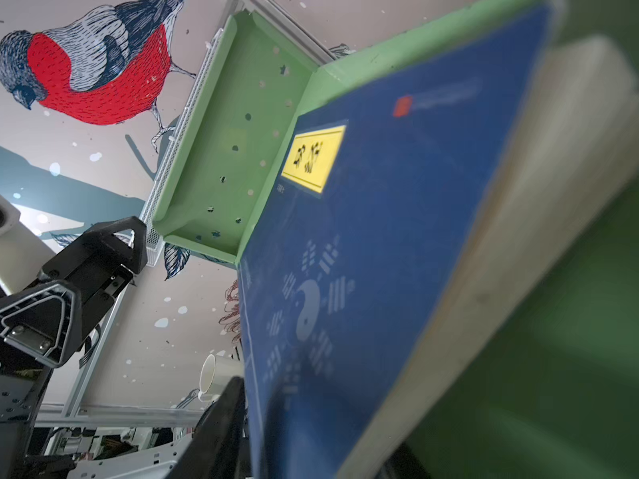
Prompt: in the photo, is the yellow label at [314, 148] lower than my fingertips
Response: No.

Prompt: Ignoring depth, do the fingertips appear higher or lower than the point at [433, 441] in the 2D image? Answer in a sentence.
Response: The fingertips are higher in the 2D image.

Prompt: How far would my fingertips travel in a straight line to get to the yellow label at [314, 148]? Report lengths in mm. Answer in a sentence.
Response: Right now, the yellow label at [314, 148] is 128 mm from the gripper tips.

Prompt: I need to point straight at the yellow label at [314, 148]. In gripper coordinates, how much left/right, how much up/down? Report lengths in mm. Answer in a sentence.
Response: To line the gripper up with the yellow label at [314, 148] in its own frame, it should move 14 mm right and 56 mm up.

